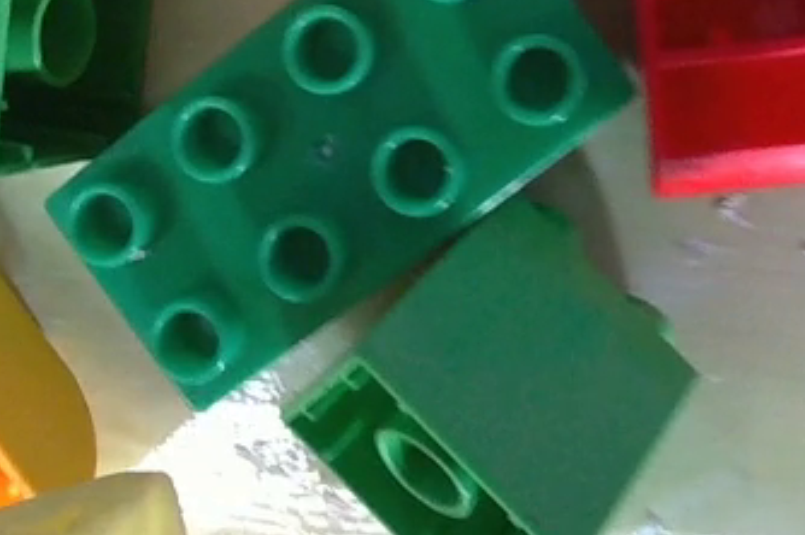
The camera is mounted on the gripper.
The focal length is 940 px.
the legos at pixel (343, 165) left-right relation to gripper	left
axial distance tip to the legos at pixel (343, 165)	2cm
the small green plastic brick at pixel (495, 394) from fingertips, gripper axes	left by 0cm, up by 1cm, forward by 1cm
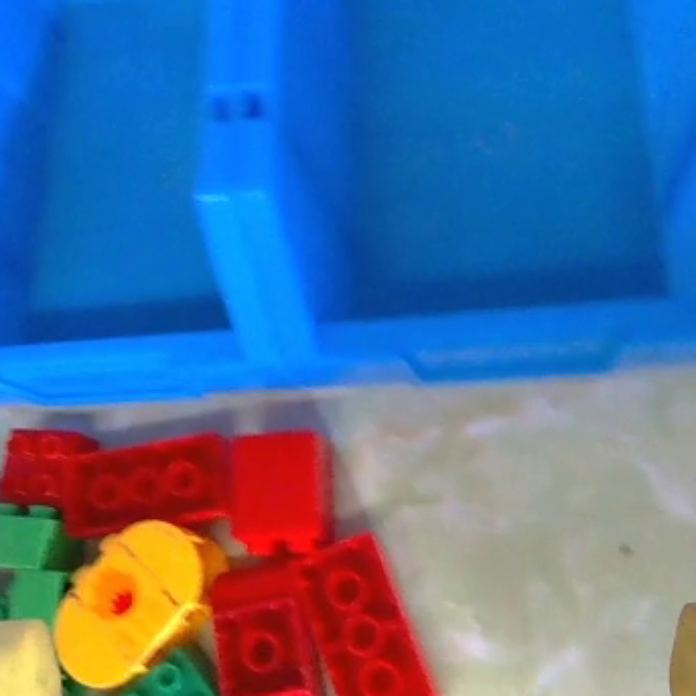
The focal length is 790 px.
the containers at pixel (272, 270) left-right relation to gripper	left
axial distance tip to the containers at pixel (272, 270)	16cm
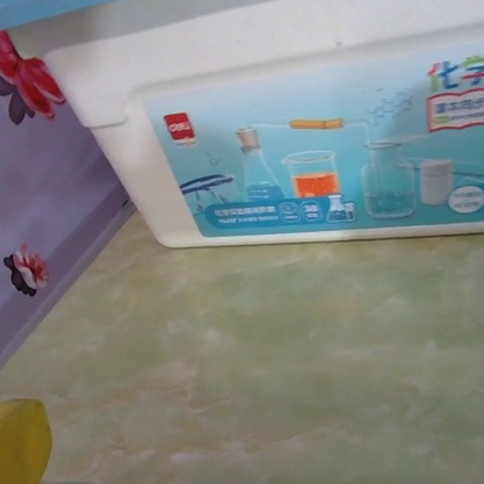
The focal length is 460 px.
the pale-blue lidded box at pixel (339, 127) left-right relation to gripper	right
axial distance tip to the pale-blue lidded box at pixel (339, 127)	17cm
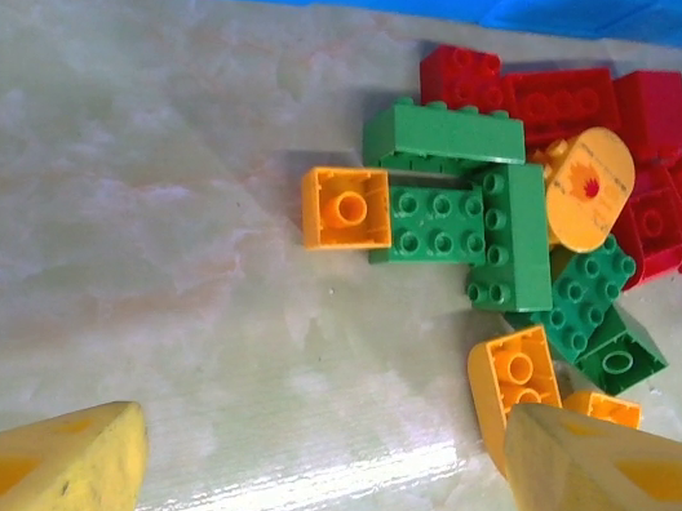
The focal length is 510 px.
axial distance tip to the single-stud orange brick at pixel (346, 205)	12cm
